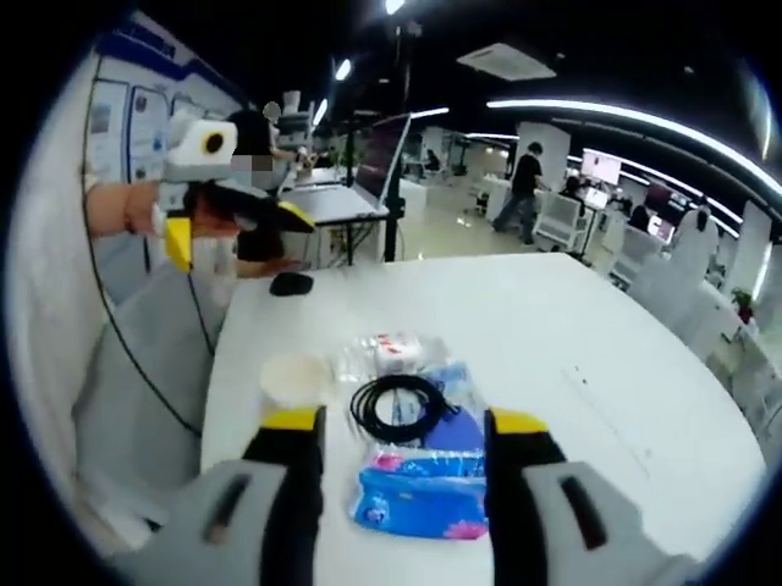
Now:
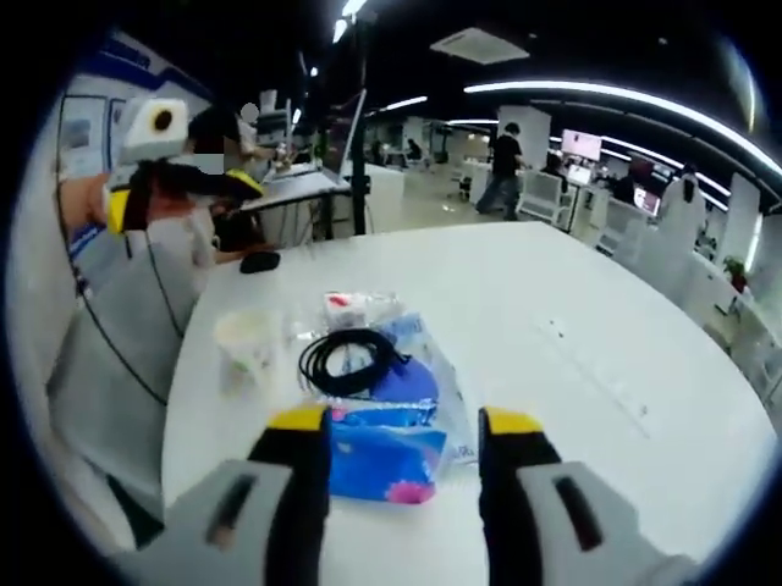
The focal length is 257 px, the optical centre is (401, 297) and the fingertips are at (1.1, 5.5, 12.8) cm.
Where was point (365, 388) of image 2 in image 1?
[417, 437]
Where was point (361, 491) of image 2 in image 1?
[421, 531]
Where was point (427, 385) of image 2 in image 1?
[472, 433]
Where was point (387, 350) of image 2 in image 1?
[439, 401]
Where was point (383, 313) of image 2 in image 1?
[429, 359]
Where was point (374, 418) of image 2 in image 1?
[430, 467]
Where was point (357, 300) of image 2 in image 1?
[408, 349]
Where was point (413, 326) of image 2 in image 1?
[459, 374]
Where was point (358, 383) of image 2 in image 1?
[411, 433]
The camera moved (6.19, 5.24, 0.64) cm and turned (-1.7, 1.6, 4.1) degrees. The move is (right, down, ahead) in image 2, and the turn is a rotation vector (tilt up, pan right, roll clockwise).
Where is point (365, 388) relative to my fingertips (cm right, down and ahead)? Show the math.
Same point in image 1: (417, 437)
Lens distortion: too large to triangulate
Depth ≈ 26.3 cm
Right of the camera ≈ -3.8 cm
Down from the camera ≈ 9.8 cm
Offset = (right, down, depth) - fingertips = (-3.8, 9.8, 26.3) - (1.1, 5.5, 12.8) = (-4.9, 4.3, 13.5) cm
Would closing now pinch that exact spot? no
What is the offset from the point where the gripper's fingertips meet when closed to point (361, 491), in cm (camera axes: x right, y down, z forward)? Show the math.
Same point in image 1: (421, 531)
Lens distortion: too large to triangulate
Depth ≈ 16.1 cm
Right of the camera ≈ -3.3 cm
Down from the camera ≈ 15.5 cm
Offset = (right, down, depth) - fingertips = (-3.3, 15.5, 16.1) - (1.1, 5.5, 12.8) = (-4.4, 10.0, 3.3) cm
Would closing now pinch that exact spot? no
